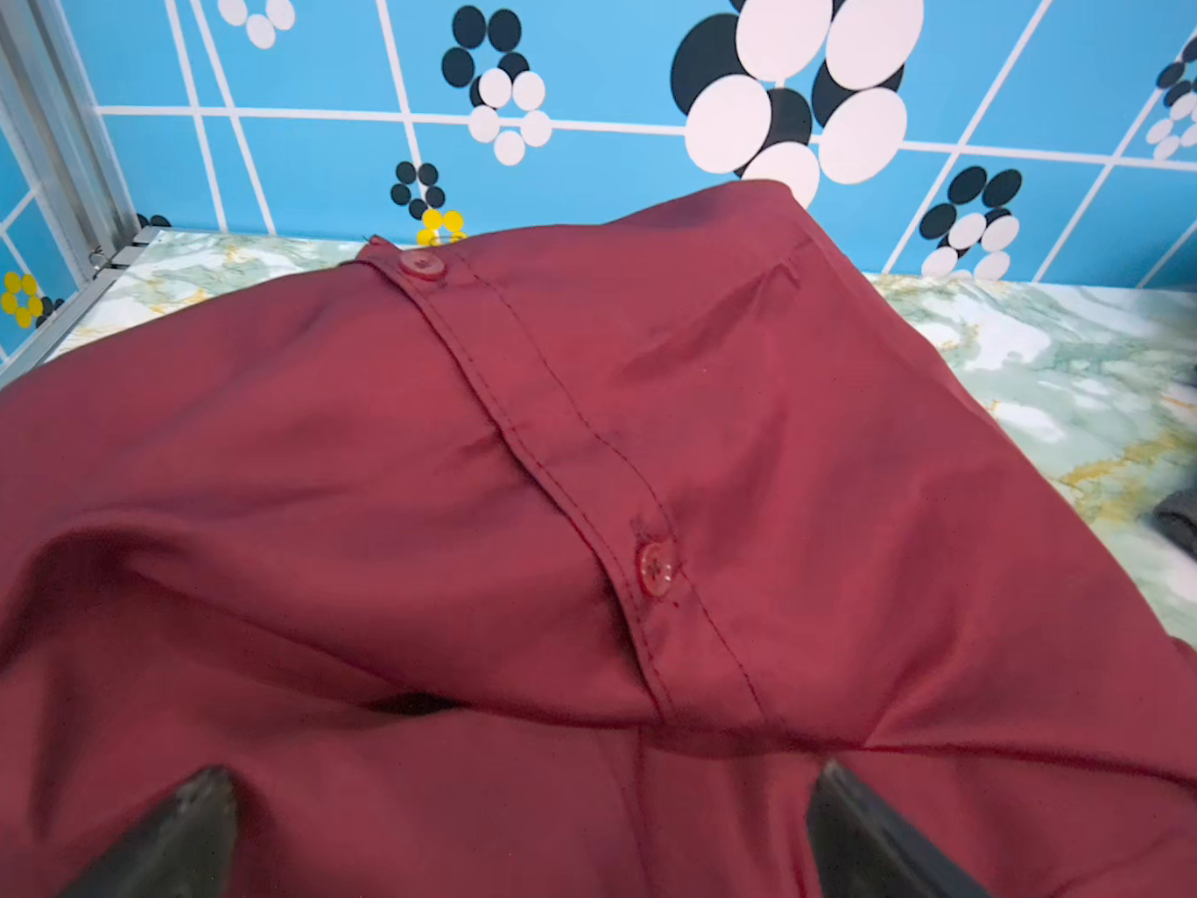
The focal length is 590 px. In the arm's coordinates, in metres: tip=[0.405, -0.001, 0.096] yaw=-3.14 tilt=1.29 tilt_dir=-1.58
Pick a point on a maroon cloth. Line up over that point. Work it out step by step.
Maroon cloth: at (320, 504)
Going straight down, the gripper lands at: (502, 848)
Gap right in the picture ≈ -0.038 m
Gap up in the picture ≈ 0.042 m
Picture right, in the arm's axes = (cos(yaw), sin(yaw)) = (cos(-3.14), sin(-3.14)) = (-1.000, -0.002)
Picture up, in the arm's axes = (-sin(yaw), cos(yaw)) = (0.002, -1.000)
Move = gap right × picture right + gap up × picture up = -0.038 × (-1.000, -0.002) + 0.042 × (0.002, -1.000) = (0.038, -0.042) m
Goal = tip + move = (0.405, -0.001) + (0.038, -0.042) = (0.443, -0.043) m
Length of the move = √(0.038² + (-0.042)²) = 0.057 m
Lined up to begin with (within 0.02 m)? 0.057 ≥ 0.02, so no
